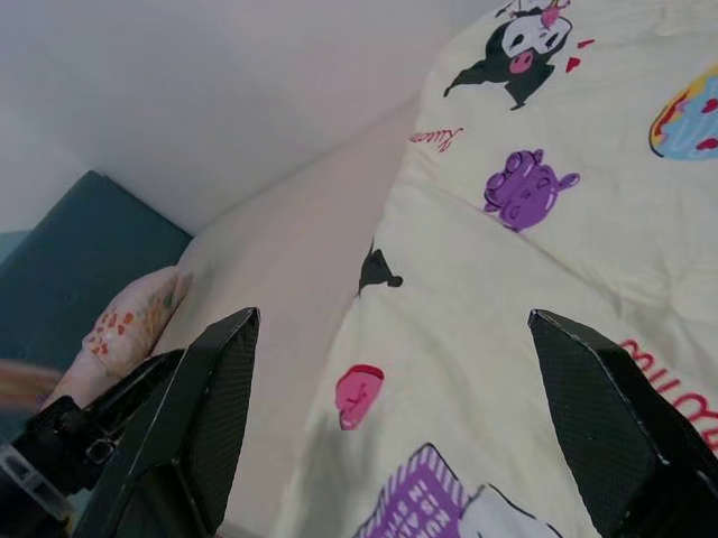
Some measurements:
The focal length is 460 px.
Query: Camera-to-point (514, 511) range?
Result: 25.3 centimeters
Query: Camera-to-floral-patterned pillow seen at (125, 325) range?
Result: 101.1 centimeters
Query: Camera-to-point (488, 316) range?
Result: 37.1 centimeters
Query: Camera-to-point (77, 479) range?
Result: 26.7 centimeters
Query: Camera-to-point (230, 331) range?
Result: 9.3 centimeters
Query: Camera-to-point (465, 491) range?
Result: 28.1 centimeters
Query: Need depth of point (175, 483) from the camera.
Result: 6.6 centimeters
